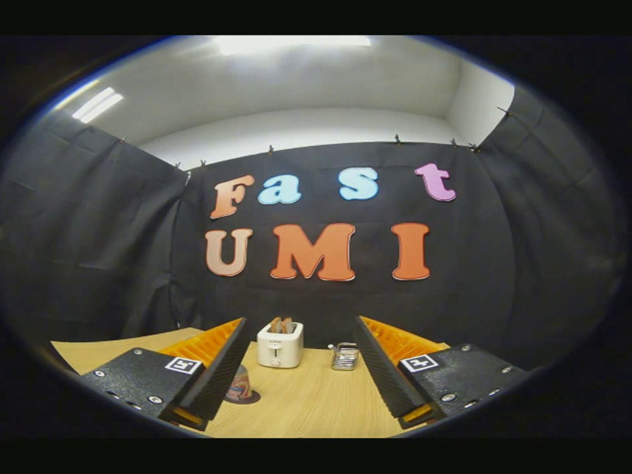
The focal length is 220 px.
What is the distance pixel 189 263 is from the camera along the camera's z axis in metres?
1.05

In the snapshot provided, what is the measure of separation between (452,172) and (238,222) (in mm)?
1158

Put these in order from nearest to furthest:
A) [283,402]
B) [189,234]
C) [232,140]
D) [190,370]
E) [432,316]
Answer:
[190,370] → [283,402] → [432,316] → [189,234] → [232,140]

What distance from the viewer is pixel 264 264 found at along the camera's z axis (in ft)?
3.20

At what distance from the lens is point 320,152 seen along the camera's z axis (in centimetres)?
106.0

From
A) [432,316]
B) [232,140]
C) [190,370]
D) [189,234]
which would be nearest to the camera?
[190,370]

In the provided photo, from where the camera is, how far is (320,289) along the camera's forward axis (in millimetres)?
905

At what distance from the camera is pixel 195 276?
1.06 metres

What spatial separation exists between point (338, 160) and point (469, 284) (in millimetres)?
942

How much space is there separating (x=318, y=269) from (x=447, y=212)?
0.68 metres

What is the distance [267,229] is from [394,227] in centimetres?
58.3

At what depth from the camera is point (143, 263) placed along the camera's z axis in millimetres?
834

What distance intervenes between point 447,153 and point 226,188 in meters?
1.27

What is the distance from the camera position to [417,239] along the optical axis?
87.9cm

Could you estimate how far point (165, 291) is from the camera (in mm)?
923

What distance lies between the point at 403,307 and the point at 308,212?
0.64m

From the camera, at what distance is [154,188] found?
963 millimetres

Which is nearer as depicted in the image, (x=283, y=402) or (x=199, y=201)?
(x=283, y=402)

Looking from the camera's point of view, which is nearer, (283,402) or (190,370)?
(190,370)

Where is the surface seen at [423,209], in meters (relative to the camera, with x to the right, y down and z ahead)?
(0.499, -0.151, 0.903)

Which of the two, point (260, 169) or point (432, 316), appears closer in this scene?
point (432, 316)

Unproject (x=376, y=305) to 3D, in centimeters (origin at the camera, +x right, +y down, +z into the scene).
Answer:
(26.2, 32.8, 84.4)

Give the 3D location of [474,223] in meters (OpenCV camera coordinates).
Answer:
(0.781, -0.085, 0.848)
